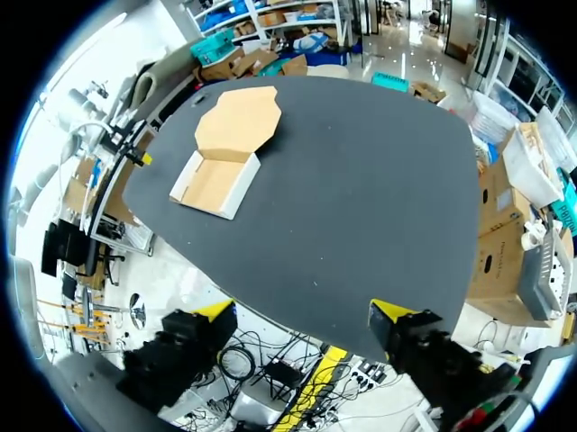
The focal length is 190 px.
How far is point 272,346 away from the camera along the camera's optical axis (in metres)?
0.86

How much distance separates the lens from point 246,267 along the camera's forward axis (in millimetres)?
334

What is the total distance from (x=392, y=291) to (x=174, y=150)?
0.75 meters

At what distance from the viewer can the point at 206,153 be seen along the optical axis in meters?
0.42

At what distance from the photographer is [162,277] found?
1.27 meters

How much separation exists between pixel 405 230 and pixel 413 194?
0.258 feet

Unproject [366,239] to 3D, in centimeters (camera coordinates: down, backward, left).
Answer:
(1.6, -30.9, -11.1)

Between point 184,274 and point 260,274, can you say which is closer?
point 260,274

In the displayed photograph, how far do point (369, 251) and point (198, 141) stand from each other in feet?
1.59

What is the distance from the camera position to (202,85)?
1.45 meters

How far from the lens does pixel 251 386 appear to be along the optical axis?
672mm

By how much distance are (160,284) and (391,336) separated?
70.20 inches

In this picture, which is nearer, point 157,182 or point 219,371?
point 157,182

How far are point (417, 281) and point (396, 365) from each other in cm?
25.5

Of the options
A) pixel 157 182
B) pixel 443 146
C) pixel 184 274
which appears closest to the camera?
pixel 443 146

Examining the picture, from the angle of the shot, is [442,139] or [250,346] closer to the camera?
[442,139]

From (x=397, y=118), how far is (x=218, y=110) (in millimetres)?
470

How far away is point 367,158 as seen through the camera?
35.6cm

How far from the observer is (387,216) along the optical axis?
0.31 meters

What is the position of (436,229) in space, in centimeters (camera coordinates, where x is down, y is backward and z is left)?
(-0.2, -28.7, -25.3)

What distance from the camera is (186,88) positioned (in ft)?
4.72

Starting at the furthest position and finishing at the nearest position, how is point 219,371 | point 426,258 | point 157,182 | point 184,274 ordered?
point 184,274 → point 219,371 → point 157,182 → point 426,258

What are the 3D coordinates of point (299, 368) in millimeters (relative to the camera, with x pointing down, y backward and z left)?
(723, -797, 6)
